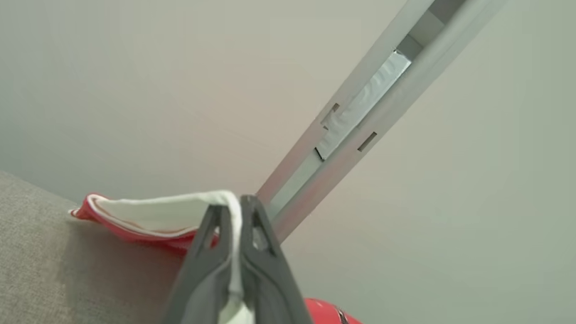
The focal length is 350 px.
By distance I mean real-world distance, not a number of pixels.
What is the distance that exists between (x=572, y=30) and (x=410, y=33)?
0.23 m

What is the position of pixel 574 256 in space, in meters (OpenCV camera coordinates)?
(0.568, 0.190, 0.767)

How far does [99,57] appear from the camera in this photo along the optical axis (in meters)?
0.41

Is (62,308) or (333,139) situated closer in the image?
(62,308)

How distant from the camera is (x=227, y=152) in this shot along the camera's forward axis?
1.660 ft

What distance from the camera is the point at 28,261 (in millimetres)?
160

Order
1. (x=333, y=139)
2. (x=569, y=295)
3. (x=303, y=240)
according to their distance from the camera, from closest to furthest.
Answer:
(x=333, y=139) → (x=303, y=240) → (x=569, y=295)

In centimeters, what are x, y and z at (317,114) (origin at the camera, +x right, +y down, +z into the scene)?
(4.0, -6.6, 51.1)

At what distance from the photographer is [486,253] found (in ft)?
2.31

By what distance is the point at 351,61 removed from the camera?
19.23 inches

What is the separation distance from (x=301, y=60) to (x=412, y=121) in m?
0.19

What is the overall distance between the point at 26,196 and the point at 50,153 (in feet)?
0.97

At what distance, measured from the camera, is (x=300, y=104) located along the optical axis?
1.635 feet

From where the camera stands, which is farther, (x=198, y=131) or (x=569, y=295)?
(x=569, y=295)

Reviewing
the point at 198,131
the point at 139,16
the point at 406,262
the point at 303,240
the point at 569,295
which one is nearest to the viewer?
the point at 139,16

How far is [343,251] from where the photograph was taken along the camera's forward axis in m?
0.63

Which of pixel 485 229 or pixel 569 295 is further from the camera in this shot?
pixel 569 295

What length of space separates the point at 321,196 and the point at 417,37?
256 millimetres

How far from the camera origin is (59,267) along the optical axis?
0.562 ft

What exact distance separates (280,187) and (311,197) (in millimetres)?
54

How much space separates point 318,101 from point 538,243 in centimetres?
53.9

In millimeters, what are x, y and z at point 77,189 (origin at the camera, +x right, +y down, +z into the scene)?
(-317, 40, 477)

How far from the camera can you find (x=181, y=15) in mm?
414
